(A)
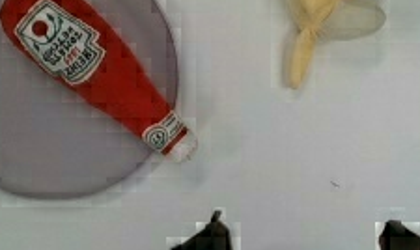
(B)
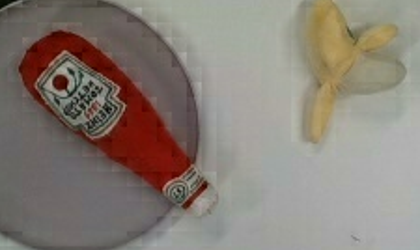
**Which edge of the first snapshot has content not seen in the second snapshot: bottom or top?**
bottom

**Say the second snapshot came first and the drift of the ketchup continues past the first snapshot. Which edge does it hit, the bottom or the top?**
the top

